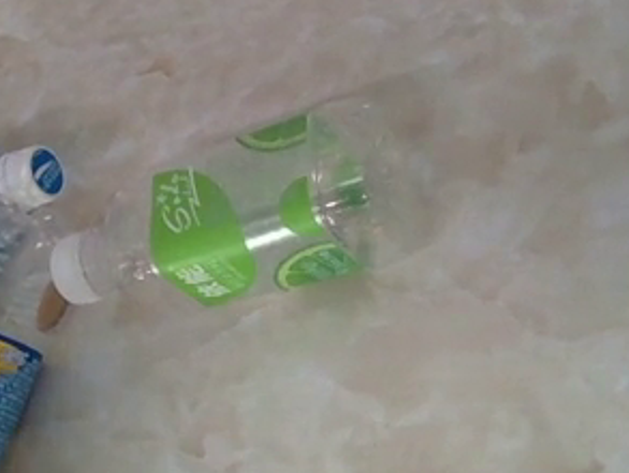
If I'm looking through this camera, how far away is pixel [421, 355]? Round it.
33 cm
What is the true 3D distance from pixel [114, 357] to pixel [9, 304]? Round it.
8 cm
How far back from the lens is pixel [3, 142]? Round it.
51 cm
Between pixel [125, 299] and pixel [123, 364], how far is it? Round it.
3 cm
How far are pixel [3, 142] and pixel [421, 355] from each other? Round it.
31 cm
Is it pixel [196, 61] or pixel [114, 357] that's farther from the camera?
Pixel [196, 61]
Tell me how far into the scene pixel [123, 364] sits, measured from the camera. Round it.
39 cm
Pixel [125, 299] — depth? Round it.
41 cm
